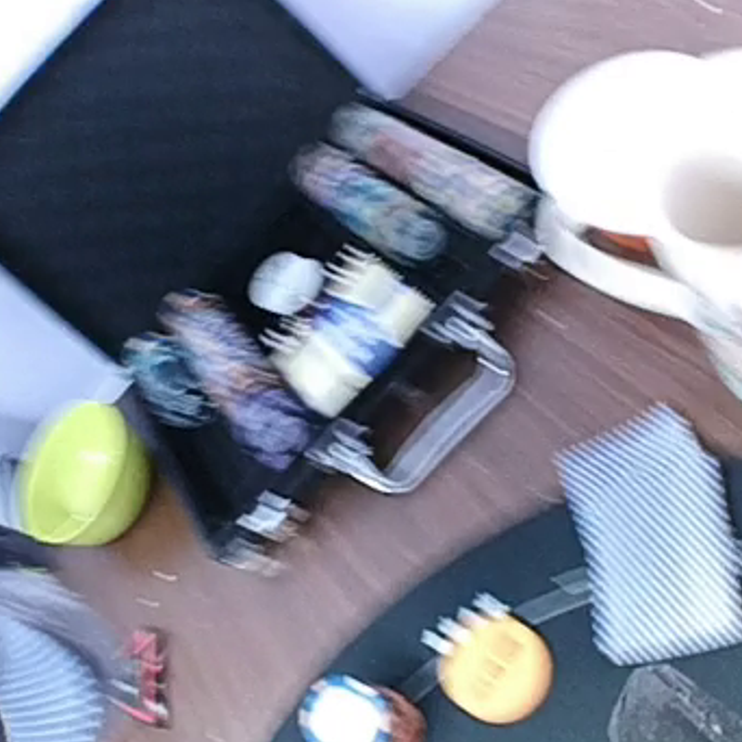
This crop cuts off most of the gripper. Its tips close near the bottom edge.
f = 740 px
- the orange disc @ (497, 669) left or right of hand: Right.
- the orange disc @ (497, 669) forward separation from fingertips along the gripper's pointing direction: 0.159 m.
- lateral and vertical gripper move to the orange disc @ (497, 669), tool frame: Right 0.090 m / down 0.178 m.
